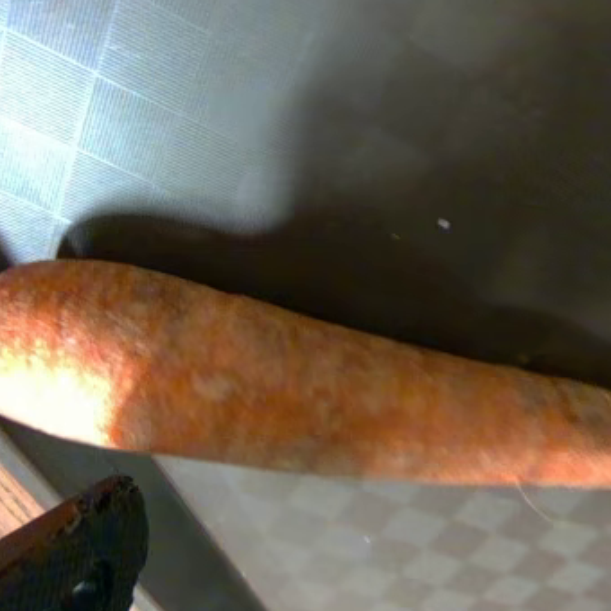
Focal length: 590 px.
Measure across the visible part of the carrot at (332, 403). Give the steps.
True size ≈ 2.3 cm
Edge pixels: (316, 471), (350, 329)
Apparent size = sqrt((350 - 316)^2 + (471 - 329)^2) = 146 px
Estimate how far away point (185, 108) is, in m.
0.087
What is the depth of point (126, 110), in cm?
8.6
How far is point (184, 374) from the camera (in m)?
0.083
